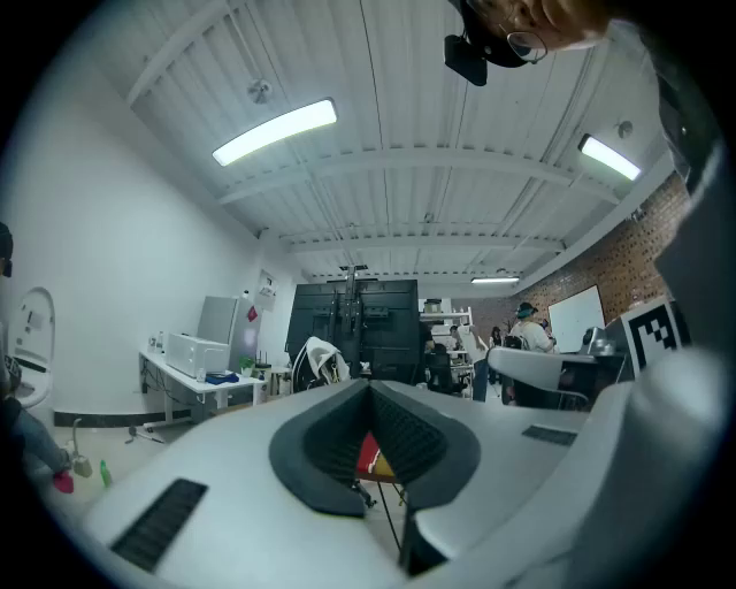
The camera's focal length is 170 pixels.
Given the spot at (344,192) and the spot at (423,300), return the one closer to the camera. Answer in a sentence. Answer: Weighing the spot at (344,192) against the spot at (423,300) for camera distance, the nearer is the spot at (344,192).
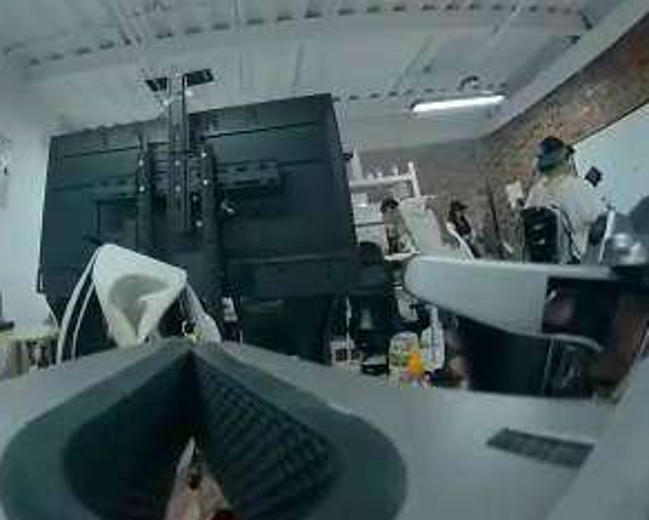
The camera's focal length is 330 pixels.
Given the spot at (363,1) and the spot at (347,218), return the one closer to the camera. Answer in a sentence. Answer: Weighing the spot at (363,1) against the spot at (347,218) for camera distance, the nearer is the spot at (347,218).
